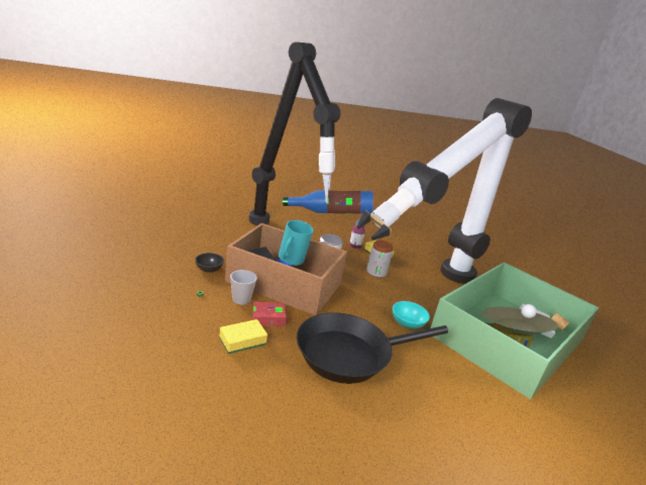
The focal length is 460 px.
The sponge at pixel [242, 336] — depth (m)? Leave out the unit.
1.10
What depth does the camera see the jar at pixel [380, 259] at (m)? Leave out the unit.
1.50
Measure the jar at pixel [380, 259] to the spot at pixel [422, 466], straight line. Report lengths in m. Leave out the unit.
0.71
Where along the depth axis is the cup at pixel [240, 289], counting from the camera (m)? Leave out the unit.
1.25
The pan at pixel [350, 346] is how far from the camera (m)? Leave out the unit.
1.19
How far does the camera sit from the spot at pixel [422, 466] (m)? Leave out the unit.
0.90
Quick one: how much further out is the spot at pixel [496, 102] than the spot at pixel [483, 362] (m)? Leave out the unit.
0.18
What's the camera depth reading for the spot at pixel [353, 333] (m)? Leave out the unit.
1.23
